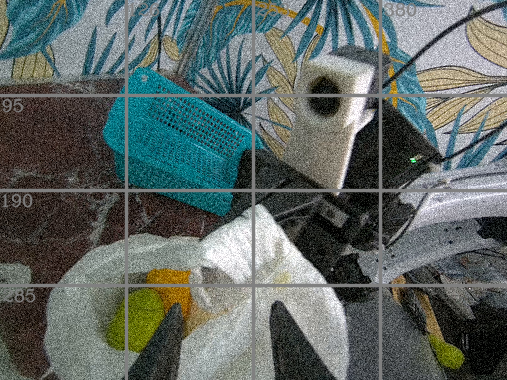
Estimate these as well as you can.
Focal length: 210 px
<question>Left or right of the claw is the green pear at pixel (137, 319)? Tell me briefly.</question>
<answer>I'm going with left.</answer>
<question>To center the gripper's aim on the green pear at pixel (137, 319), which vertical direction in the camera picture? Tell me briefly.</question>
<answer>In the picture, down.</answer>
